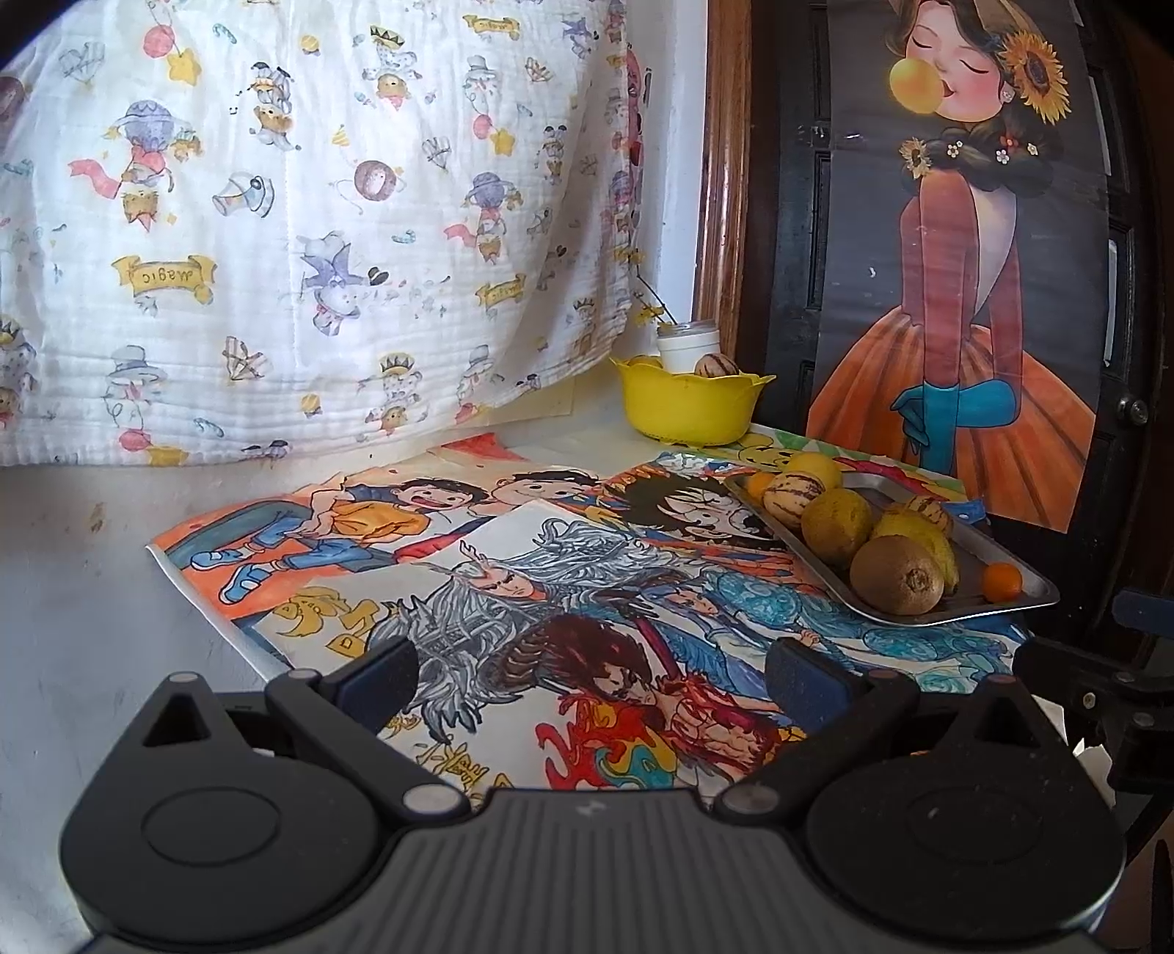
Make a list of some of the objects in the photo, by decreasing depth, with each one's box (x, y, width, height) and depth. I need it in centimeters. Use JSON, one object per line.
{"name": "white jar", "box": [657, 321, 63, 53], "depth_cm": 66.2}
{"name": "yellow plastic basket", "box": [612, 356, 162, 90], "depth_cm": 65.6}
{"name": "brown round fruit", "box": [694, 353, 46, 25], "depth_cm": 62.7}
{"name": "colorful anime poster", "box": [593, 451, 194, 102], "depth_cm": 49.8}
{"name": "orange fruit", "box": [743, 471, 36, 34], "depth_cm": 49.0}
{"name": "yellow green fruit", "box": [782, 452, 60, 38], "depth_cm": 46.2}
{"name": "yellow green fruit", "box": [762, 473, 63, 60], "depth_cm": 42.1}
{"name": "silver metal tray", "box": [726, 472, 334, 155], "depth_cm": 39.1}
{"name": "yellow green fruit", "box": [801, 488, 71, 80], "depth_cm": 34.9}
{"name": "yellow green fruit", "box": [872, 509, 88, 86], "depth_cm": 32.9}
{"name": "orange fruit", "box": [982, 563, 41, 40], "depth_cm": 30.2}
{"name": "brown round fruit", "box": [850, 536, 94, 80], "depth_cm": 27.3}
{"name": "colorful anime poster", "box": [148, 434, 449, 212], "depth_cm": 26.9}
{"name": "colorful anime poster", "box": [256, 500, 765, 301], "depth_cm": 23.5}

